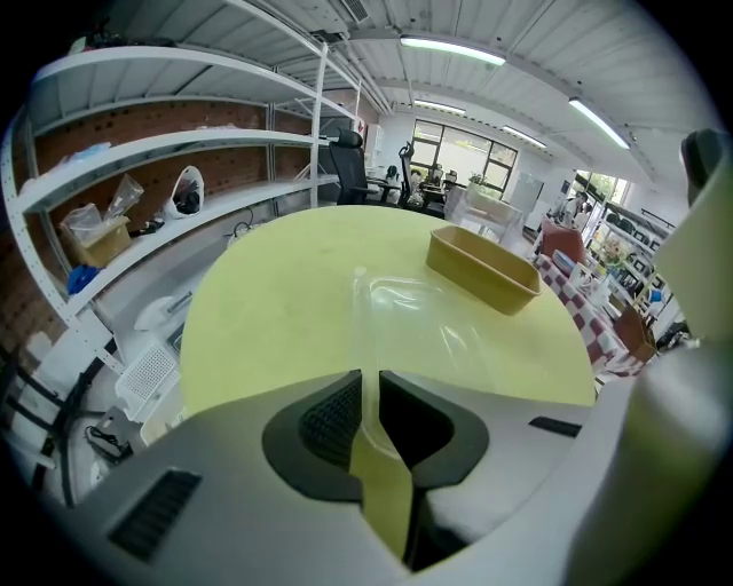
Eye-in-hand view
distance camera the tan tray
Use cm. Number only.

18.1

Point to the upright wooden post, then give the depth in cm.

Not in the image.

